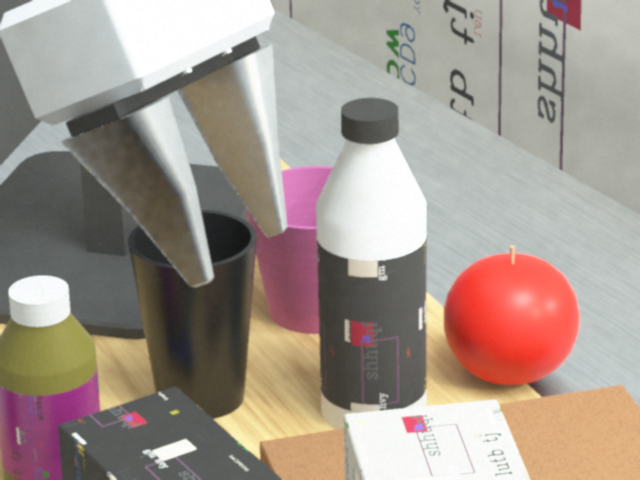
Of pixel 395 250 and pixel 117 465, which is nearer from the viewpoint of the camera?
pixel 117 465

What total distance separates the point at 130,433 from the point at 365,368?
0.542ft

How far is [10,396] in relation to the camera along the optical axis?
1226mm

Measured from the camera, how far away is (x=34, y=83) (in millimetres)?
845

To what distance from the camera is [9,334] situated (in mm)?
1224

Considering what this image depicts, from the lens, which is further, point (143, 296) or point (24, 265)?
point (24, 265)

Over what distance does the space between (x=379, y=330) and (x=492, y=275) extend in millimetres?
84

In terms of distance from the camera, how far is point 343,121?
4.088 feet

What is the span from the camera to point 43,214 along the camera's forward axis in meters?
1.534

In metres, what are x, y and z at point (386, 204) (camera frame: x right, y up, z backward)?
(0.034, 0.018, -1.249)

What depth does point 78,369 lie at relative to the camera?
1.223m

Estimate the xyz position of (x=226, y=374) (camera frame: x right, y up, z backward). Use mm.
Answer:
(-51, -73, -1315)

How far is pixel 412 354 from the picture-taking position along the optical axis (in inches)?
50.89

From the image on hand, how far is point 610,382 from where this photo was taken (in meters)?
1.357

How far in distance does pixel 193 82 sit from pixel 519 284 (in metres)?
0.435

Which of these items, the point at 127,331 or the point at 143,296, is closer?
the point at 143,296

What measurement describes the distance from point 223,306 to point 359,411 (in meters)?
0.093
